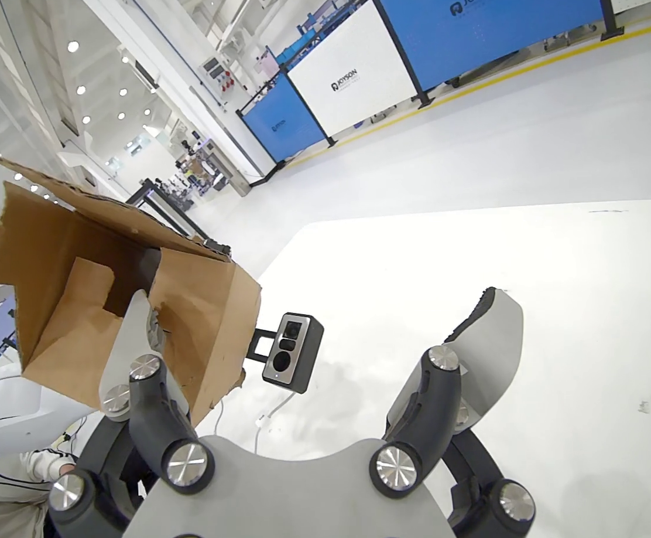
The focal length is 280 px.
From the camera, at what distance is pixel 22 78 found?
9.917ft

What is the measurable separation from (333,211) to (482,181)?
1.200 meters

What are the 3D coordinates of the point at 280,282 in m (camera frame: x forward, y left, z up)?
(0.687, 0.124, -0.037)

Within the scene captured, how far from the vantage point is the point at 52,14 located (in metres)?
2.720

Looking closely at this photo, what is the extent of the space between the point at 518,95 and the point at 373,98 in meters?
1.464

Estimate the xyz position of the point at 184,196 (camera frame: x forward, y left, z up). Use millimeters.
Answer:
(4668, 2515, 1231)

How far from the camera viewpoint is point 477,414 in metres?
0.082

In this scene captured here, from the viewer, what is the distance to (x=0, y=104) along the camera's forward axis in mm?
3084

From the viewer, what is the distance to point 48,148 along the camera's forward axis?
420.1cm

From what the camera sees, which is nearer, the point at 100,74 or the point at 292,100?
the point at 292,100

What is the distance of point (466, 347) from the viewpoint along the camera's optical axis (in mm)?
84

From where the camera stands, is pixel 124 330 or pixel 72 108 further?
pixel 72 108

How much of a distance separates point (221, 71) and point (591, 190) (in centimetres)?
407.5

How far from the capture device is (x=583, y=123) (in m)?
1.402

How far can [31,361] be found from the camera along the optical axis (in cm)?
10.7

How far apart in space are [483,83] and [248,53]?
3.430 metres

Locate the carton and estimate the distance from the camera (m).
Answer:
(204, 306), 0.125 m
